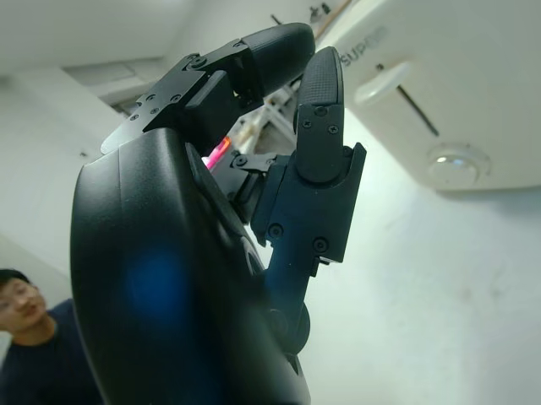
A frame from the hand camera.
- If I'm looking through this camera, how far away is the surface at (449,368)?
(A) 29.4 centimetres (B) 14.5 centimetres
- (B)
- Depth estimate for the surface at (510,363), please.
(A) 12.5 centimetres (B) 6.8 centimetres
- (A)
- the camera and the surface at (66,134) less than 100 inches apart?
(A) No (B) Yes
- (B)
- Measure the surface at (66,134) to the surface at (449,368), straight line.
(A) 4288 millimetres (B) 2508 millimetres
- (B)
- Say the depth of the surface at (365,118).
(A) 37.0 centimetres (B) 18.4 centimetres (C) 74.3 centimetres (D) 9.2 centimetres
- (B)
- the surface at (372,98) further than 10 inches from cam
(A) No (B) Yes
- (A)
